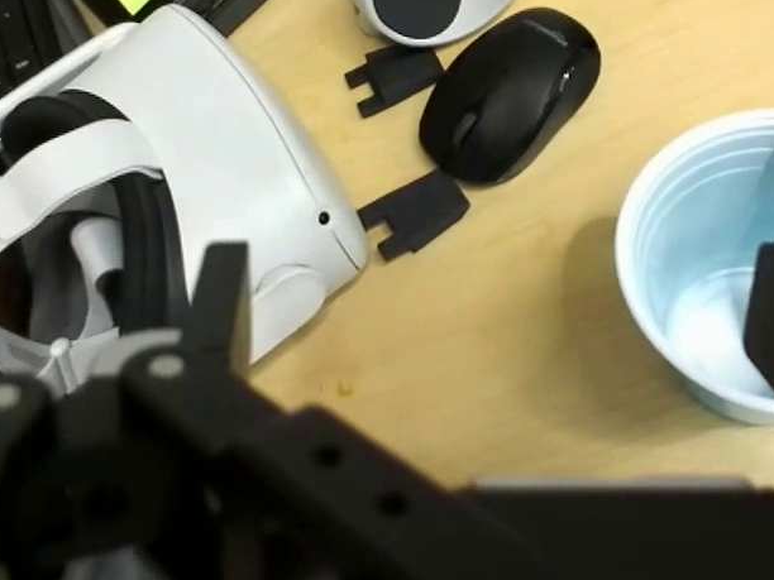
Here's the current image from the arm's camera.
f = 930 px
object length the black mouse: 92 mm
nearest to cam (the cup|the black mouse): the cup
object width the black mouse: 59 mm
